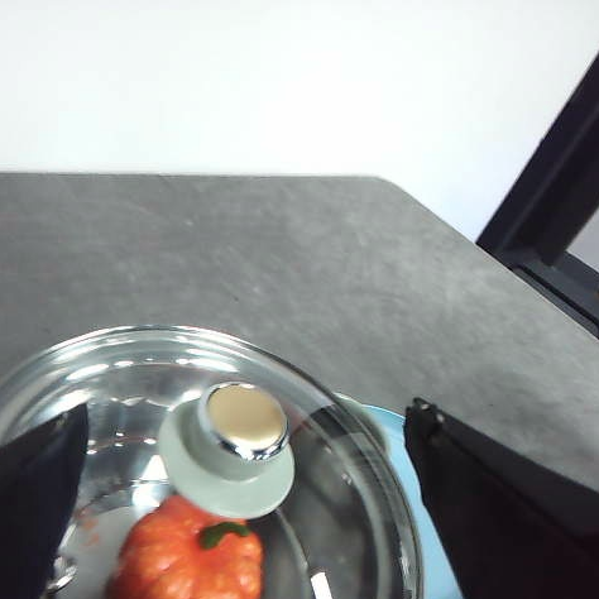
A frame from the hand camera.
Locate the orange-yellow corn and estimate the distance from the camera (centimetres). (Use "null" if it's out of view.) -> null
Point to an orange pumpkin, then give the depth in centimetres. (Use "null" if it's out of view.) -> 187,561, 29.9 centimetres
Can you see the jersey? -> Nope.
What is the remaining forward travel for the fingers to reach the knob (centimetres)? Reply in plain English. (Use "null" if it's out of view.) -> 10.9 centimetres more.
